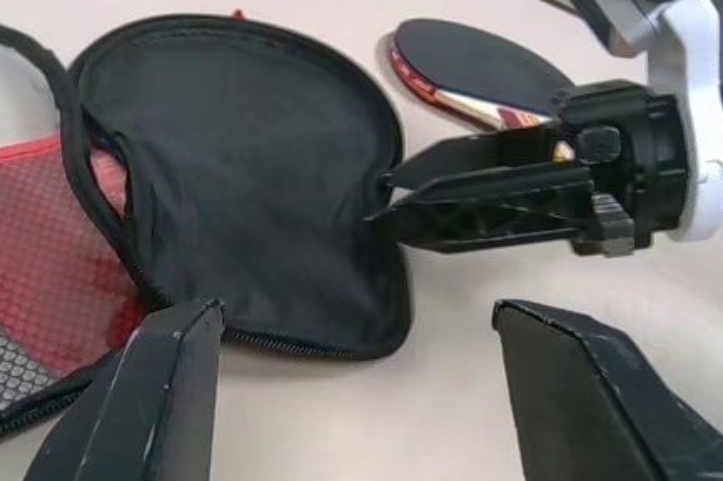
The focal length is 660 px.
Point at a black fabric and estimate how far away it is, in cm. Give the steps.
Pixel: (257, 141)
Edges: (72, 187), (384, 187)
Size in the image = 384 - 72 = 312 px
Physical size ≈ 14.4 cm
Depth = focal length * physical size / size in the image = 660 * 14.4 / 312 = 30.5 cm
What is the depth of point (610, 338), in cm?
8.0
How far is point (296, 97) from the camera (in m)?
0.373
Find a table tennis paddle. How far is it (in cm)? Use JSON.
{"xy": [461, 69], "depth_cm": 48.2}
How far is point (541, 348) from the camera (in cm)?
8.9
